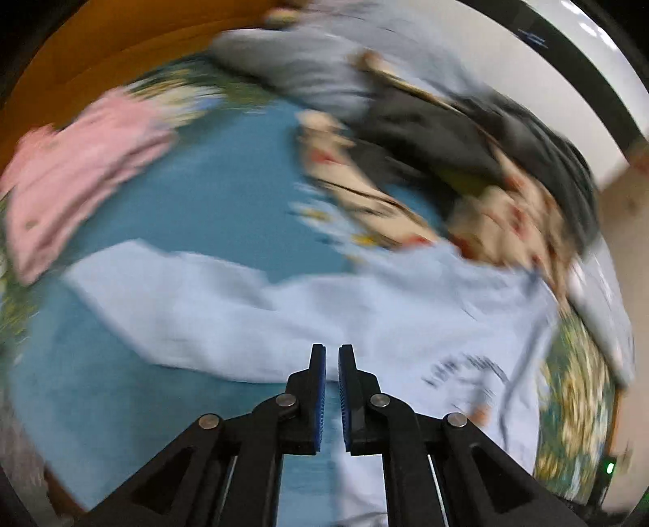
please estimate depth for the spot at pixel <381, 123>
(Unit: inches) The spot at pixel <381, 123> is at a depth of 12.7 inches.
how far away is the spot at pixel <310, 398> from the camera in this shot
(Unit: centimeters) From the lens, the spot at pixel <310, 398> is about 8.0 centimeters away.
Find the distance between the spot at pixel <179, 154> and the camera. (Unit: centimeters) The z-distance from the camera to the spot at pixel <179, 154> is 29.6 centimeters.
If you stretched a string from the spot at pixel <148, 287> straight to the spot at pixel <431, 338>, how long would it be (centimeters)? A straight line from the spot at pixel <148, 287> to the spot at pixel <431, 338> would be 31.8 centimeters long.
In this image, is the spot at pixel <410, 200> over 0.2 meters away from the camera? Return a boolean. True
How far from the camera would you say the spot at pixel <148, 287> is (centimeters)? The spot at pixel <148, 287> has a depth from the camera of 21.4 centimeters.
